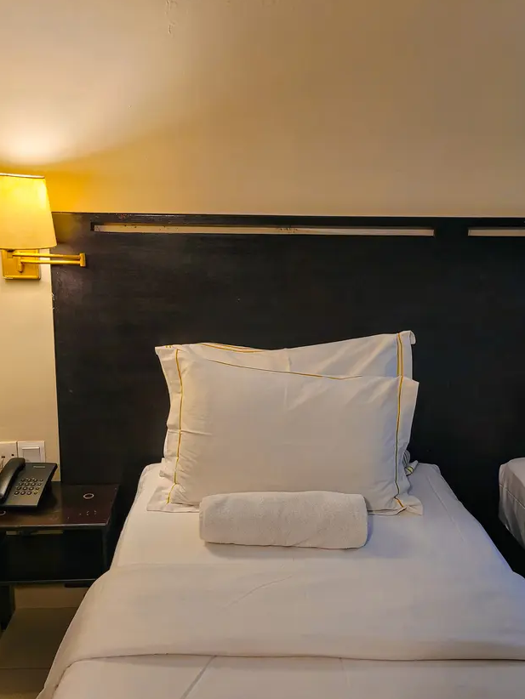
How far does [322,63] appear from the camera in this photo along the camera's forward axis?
1801 millimetres

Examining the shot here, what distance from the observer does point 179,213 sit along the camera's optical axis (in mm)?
1863

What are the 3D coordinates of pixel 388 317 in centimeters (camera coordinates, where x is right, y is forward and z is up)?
(43, 193, 11)

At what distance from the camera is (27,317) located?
1856 millimetres

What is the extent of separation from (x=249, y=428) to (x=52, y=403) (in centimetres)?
74

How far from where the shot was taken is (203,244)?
185cm

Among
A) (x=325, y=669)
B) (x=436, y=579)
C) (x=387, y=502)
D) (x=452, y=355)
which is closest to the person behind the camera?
(x=325, y=669)

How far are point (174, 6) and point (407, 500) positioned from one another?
1645 mm

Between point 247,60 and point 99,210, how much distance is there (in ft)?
2.20

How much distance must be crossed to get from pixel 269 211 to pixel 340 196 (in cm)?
24

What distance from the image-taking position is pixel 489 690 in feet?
3.37

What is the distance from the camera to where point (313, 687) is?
3.37 ft

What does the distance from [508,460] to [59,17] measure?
2.08 m

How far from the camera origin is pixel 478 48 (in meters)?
1.82

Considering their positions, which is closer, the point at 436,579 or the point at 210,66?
the point at 436,579

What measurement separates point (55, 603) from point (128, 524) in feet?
2.57

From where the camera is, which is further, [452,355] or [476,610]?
[452,355]

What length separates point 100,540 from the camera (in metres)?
1.80

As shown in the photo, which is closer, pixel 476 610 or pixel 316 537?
pixel 476 610

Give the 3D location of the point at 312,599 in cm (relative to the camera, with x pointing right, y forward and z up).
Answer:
(11, 123, -54)

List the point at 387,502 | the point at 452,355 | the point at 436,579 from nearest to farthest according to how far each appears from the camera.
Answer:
the point at 436,579
the point at 387,502
the point at 452,355

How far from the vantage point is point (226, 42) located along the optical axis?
1768mm

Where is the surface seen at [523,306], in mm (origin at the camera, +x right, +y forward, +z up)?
(891, 1957, 147)
